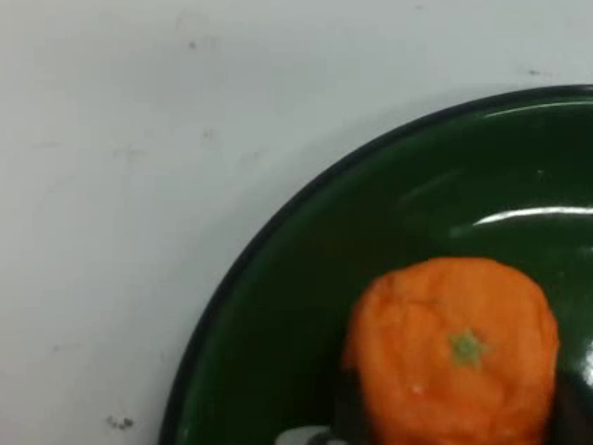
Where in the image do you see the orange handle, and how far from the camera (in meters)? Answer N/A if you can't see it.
N/A
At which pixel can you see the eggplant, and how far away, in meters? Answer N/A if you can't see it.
N/A
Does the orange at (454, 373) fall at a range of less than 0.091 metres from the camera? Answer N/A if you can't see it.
no
